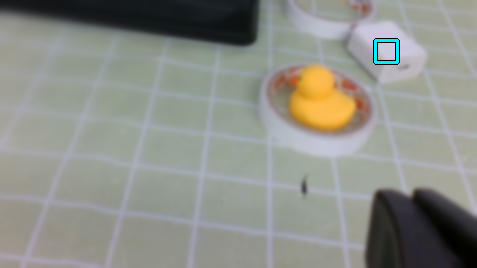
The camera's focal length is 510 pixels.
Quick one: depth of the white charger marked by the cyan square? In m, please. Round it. 0.46 m.
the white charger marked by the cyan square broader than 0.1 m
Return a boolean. False
